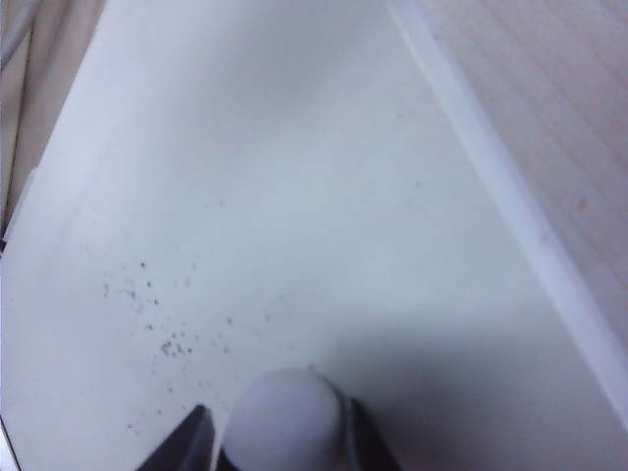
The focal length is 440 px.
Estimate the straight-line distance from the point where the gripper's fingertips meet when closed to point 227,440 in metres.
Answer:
0.013

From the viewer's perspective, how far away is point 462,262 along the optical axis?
0.085m

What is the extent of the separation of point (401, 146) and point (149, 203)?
0.292 ft

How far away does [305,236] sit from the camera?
10.7 cm

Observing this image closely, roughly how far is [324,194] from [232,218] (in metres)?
0.032

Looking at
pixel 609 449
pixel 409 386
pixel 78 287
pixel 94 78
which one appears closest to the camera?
pixel 609 449

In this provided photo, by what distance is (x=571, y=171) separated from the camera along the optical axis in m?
0.123

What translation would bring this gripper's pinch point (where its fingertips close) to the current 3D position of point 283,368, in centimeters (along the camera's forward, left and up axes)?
(2.2, 0.1, 0.3)

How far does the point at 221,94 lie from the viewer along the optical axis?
0.117 metres

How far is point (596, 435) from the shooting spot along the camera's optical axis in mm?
76

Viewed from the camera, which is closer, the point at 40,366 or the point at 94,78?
the point at 94,78

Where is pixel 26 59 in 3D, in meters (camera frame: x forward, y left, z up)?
(0.296, 0.197, 0.118)

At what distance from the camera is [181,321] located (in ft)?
0.464

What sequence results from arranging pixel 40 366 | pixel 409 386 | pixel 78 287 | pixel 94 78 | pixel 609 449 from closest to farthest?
pixel 609 449 < pixel 409 386 < pixel 94 78 < pixel 78 287 < pixel 40 366

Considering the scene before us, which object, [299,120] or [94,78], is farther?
[94,78]

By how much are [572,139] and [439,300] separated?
0.068 m

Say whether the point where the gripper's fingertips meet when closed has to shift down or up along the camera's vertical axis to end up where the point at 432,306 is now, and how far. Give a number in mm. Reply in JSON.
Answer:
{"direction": "up", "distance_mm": 24}

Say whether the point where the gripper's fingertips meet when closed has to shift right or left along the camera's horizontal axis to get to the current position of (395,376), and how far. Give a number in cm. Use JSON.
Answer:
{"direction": "right", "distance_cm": 2.5}

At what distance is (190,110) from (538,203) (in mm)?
102

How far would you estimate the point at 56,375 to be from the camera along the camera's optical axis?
0.671 feet

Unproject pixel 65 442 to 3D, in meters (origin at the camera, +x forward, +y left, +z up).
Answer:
(0.210, 0.121, -0.097)

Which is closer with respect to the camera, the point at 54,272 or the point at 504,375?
the point at 504,375

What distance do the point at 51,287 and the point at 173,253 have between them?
9.1 centimetres

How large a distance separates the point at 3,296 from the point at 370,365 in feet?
0.710

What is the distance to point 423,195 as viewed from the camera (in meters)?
0.088

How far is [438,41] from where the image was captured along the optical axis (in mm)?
86

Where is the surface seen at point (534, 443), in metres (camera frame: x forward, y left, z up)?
(0.082, -0.039, -0.038)
